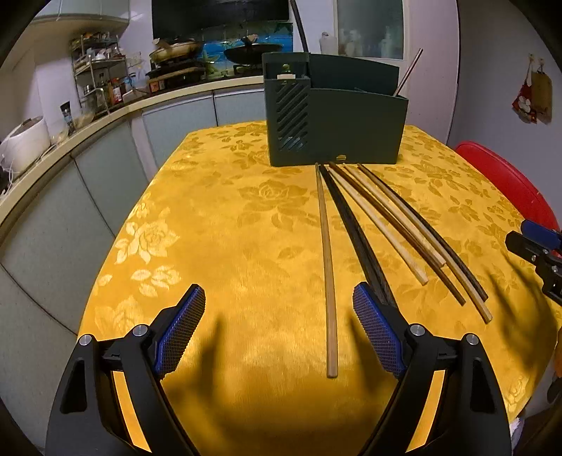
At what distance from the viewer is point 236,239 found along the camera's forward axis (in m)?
0.198

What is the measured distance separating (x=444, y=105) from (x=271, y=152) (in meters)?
0.932

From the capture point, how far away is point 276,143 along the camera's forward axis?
279 mm

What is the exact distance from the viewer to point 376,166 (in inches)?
11.90

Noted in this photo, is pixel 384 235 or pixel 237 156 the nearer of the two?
pixel 384 235

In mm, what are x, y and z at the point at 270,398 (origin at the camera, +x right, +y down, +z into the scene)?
(-5, 100, 99)

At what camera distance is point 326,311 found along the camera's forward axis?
142mm

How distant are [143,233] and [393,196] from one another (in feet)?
0.977

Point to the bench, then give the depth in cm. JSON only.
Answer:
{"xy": [217, 224], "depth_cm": 21.5}

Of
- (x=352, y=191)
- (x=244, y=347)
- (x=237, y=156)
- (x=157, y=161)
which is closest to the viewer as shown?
(x=244, y=347)

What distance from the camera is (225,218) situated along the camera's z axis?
8.70 inches

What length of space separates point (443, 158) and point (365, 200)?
29.7cm

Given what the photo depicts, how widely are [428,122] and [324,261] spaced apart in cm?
94.1

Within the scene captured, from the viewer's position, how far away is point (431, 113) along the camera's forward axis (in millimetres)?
655

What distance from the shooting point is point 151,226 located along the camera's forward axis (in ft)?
0.717

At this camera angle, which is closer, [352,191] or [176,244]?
[176,244]

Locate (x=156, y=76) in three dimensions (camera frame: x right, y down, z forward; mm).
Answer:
(-618, -775, 748)

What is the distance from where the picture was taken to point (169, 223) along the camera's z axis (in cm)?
22.1

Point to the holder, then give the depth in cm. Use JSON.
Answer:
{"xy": [333, 115], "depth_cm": 25.2}
